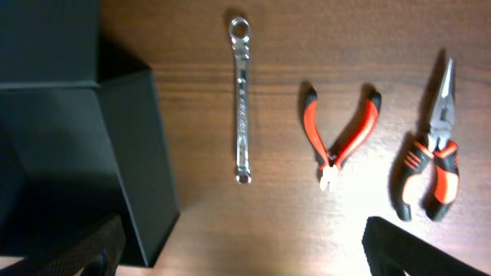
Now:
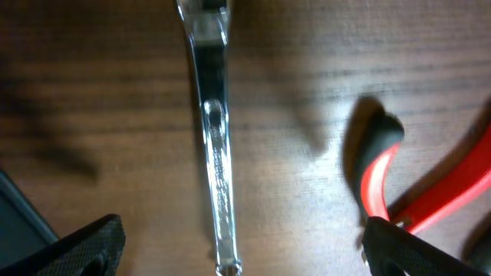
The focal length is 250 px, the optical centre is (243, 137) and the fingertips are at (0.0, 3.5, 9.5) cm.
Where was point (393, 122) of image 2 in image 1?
[313, 90]
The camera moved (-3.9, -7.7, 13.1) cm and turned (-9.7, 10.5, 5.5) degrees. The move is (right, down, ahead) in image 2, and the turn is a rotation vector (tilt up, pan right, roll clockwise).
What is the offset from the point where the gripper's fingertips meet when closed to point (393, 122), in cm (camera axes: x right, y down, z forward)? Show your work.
In image 1: (313, 90)
Lens distortion: small
With the camera's turn undone = (313, 90) rotated by (9.7, -10.5, -5.5) degrees = (261, 42)
Shift in x = 261 − 393 = -132 px
Pixels from centre = 261 − 243 = 18 px
Depth = (focal length × move right − pixels from centre × move ahead) ÷ shift = (250 × (-3.9) − 18 × 13.1) ÷ (-132) = (-975 − 235.8) ÷ (-132) = -1210.8 ÷ (-132) = 9.2 cm
Right of the camera = (x − centre x) × depth ÷ focal length = (393 − 243) × 9.2 ÷ 250 = 5.5 cm
Down from the camera = (y − centre y) × depth ÷ focal length = (122 − 137) × 9.2 ÷ 250 = -0.6 cm
Offset = (right, down, depth) − fingertips = (5.5, -0.6, 9.2) − (0.0, 3.5, 9.5) = (5.5, -4.1, -0.3) cm
Would closing now pinch that exact spot? no
